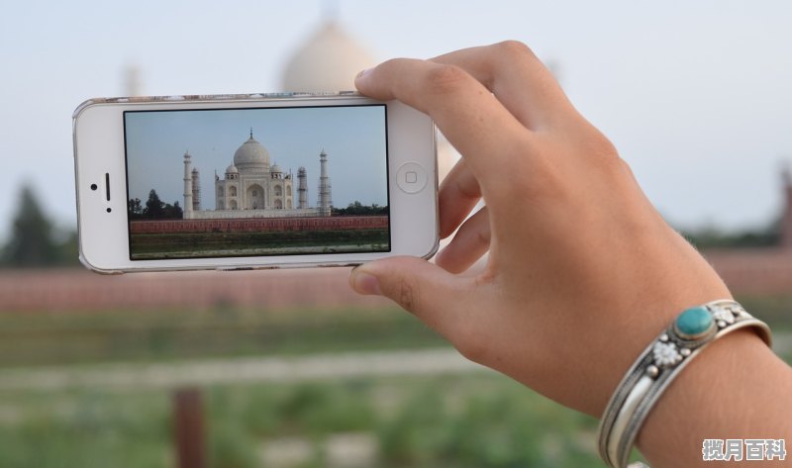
Query: the white smartphone located at <251, 182>, width
Tell me briefly.
Result: 58 mm or so.
Query: What is the longest dimension of the white smartphone located at <251, 182>? Tell me briefly.
Result: 124 mm end to end.
